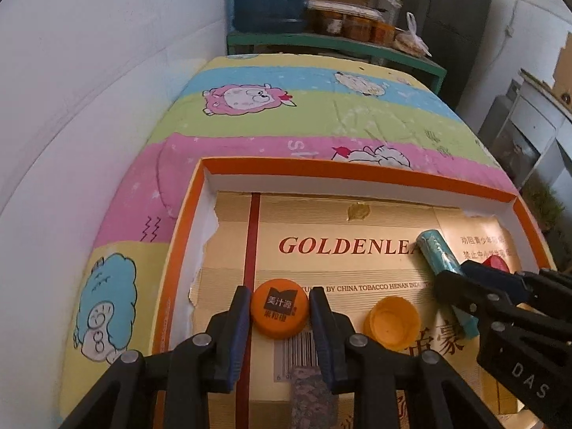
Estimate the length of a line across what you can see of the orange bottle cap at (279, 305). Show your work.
Real size: about 3.1 cm
Edge pixels: (279, 278), (279, 340)
Apparent size = 340 - 278 = 62 px
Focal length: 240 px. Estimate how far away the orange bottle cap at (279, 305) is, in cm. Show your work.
Depth = focal length * real size / apparent size = 240 * 3.1 / 62 = 12.0 cm
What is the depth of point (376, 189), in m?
0.17
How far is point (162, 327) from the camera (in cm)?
9.3
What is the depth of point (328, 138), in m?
0.23
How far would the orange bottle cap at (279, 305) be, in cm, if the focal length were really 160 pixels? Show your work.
Depth = focal length * real size / apparent size = 160 * 3.1 / 62 = 8.0 cm
